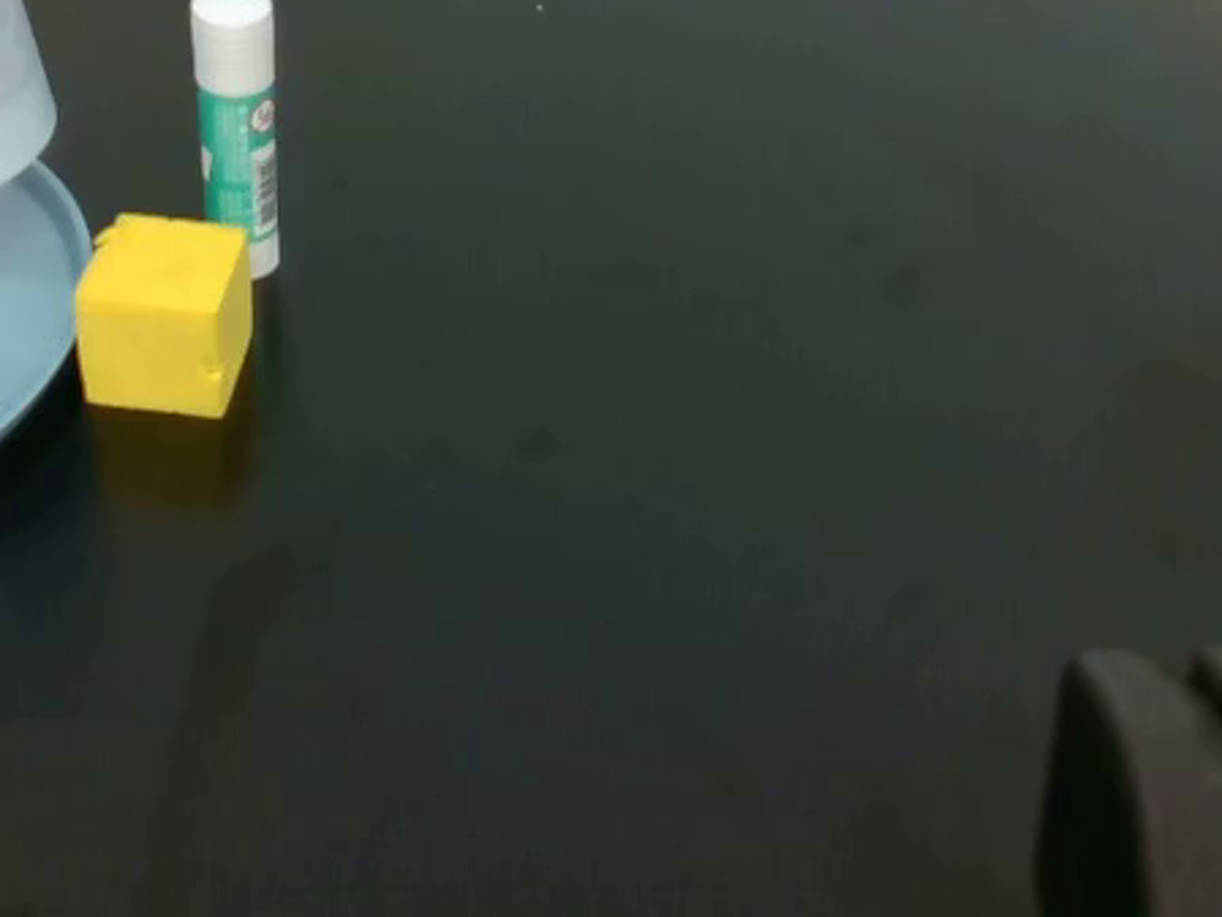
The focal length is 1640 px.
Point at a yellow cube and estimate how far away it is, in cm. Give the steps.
Position in the image: (161, 295)
Edges: (153, 408), (174, 222)
Size in pixels = √((174 − 153)² + (408 − 222)²) = 187 px
True size ≈ 4.1 cm
Depth = focal length × true size ÷ size in pixels = 1640 × 4.1 ÷ 187 = 36.0 cm
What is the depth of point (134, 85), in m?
0.44
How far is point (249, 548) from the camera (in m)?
0.33
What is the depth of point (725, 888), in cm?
27.9
